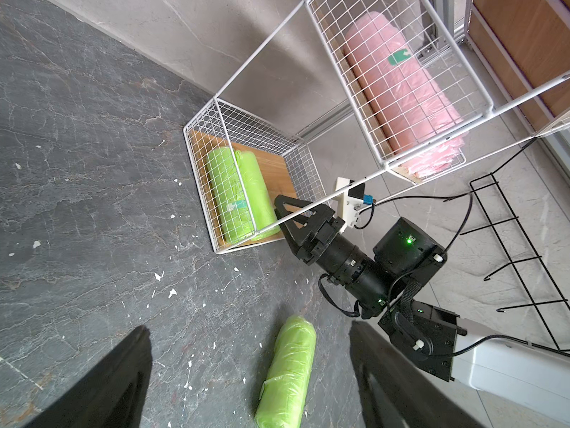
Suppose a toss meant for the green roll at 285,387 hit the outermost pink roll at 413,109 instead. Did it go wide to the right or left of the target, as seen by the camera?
Right
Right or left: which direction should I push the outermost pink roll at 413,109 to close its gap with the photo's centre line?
Left
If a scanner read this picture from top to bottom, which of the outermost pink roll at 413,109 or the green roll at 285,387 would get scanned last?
The green roll
